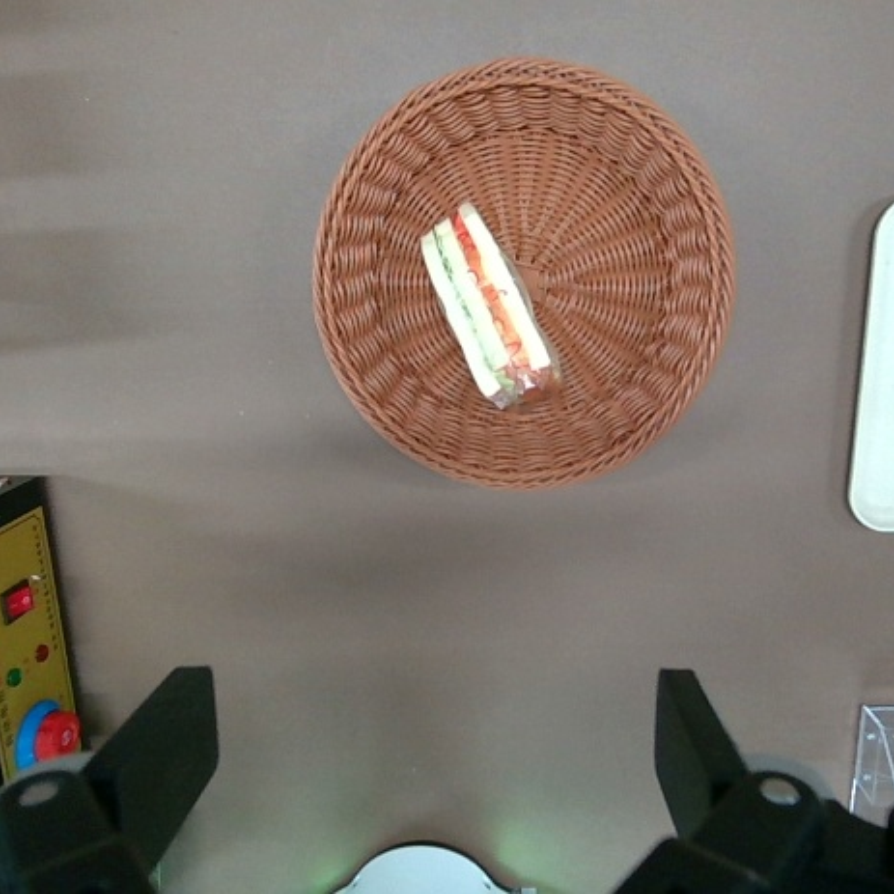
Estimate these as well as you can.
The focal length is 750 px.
The depth at the round reddish-brown basket is 0.544 metres.
The round reddish-brown basket has a width of 0.290 metres.
